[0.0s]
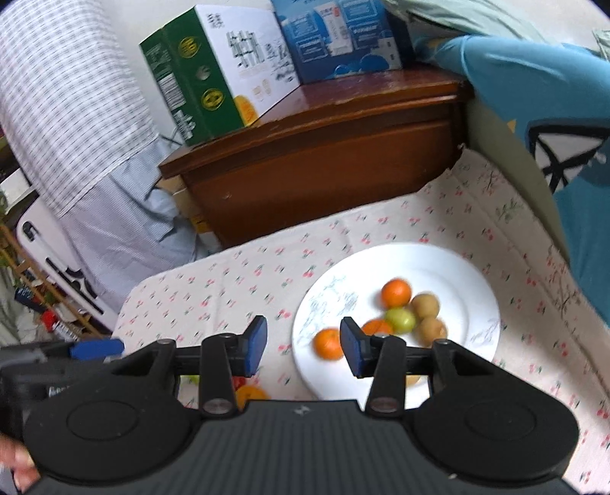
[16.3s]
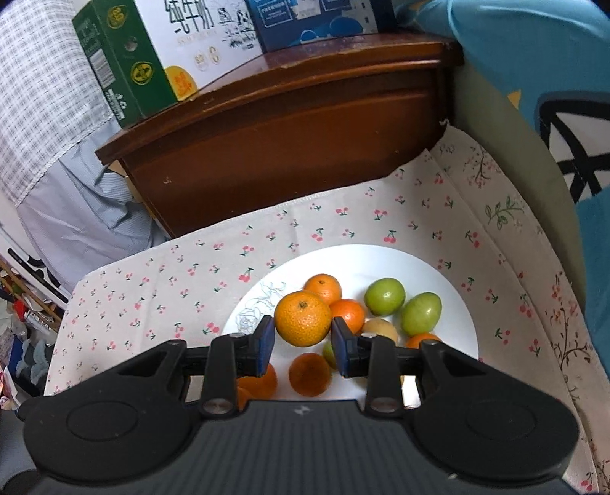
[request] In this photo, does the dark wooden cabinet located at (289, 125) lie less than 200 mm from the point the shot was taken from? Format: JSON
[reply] {"answer": false}
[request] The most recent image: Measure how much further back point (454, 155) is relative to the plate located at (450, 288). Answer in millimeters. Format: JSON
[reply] {"answer_mm": 48}
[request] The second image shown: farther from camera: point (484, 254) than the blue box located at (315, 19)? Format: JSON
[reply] {"answer": false}
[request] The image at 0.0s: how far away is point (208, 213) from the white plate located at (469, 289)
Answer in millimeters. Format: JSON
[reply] {"answer_mm": 427}
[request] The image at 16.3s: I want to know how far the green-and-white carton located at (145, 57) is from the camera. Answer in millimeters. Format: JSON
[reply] {"answer_mm": 225}
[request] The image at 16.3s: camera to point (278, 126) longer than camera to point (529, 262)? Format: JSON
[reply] {"answer": true}
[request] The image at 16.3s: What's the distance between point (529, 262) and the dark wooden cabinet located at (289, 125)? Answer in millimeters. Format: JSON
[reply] {"answer_mm": 278}
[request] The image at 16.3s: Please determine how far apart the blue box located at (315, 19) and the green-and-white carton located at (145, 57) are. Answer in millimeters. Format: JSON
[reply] {"answer_mm": 300}
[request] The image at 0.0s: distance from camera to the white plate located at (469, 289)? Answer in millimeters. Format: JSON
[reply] {"answer_mm": 250}
